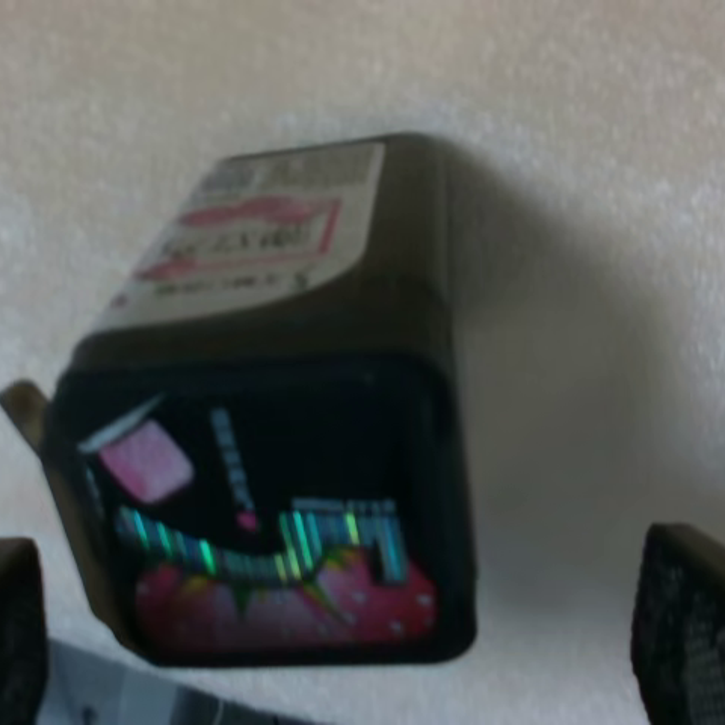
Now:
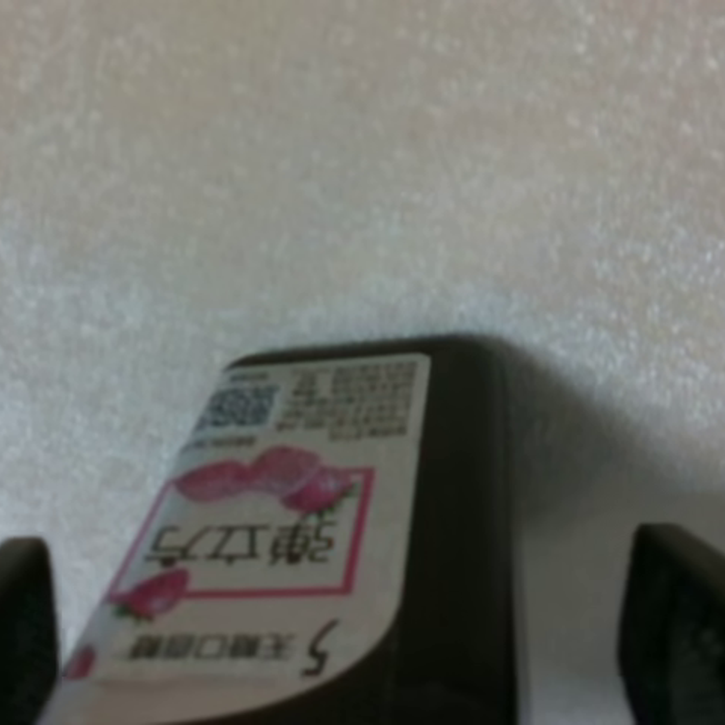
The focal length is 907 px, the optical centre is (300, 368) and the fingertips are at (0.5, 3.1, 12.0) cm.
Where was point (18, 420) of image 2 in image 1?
[25, 234]
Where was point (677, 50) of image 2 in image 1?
out of view
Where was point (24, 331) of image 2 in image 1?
[30, 146]
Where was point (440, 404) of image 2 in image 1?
[393, 166]
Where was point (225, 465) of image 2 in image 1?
[217, 209]
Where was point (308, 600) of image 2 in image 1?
[292, 259]
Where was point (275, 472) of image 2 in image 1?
[259, 208]
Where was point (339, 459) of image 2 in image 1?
[311, 197]
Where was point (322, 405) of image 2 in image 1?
[296, 174]
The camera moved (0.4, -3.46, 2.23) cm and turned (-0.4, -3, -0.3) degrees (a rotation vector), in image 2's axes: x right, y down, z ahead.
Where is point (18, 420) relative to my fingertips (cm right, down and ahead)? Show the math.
Same point in image 1: (25, 234)
Lens distortion: small
Corrected for the turn = (25, 234) rotated by (0.4, 3, 0.3) degrees = (77, 228)
Disparity in y = 228 - 420 = -192 px
Pixels from centre = 228 - 368 = -140 px
Depth = (focal length * move down - pixels from centre * move ahead) / disparity = (907 * (-3.46) - (-140) * 2.23) / (-192) = (-3138.22 - (-312.2)) / (-192) = -2826.02 / (-192) = 14.7 cm
Right of the camera = (x - centre x) * depth / focal length = (18 - 300) * 14.7 / 907 = -4.6 cm
Down from the camera = (y - centre y) * depth / focal length = (420 - 368) * 14.7 / 907 = 0.8 cm
Offset = (right, down, depth) - fingertips = (-4.6, 0.8, 14.7) - (0.5, 3.1, 12.0) = (-5.1, -2.3, 2.7) cm
Between the fingers? no
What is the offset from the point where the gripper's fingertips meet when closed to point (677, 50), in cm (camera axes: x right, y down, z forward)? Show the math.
Same point in image 1: out of view, so can't triangulate
Depth: about 10.7 cm
Right of the camera = (x - centre x) * depth / focal length = (677 - 300) * 10.7 / 907 = 4.4 cm
Down from the camera = (y - centre y) * depth / focal length = (50 - 368) * 10.7 / 907 = -3.8 cm
Offset = (right, down, depth) - fingertips = (4.4, -3.8, 10.7) - (0.5, 3.1, 12.0) = (3.9, -6.9, -1.3) cm
Between the fingers? no
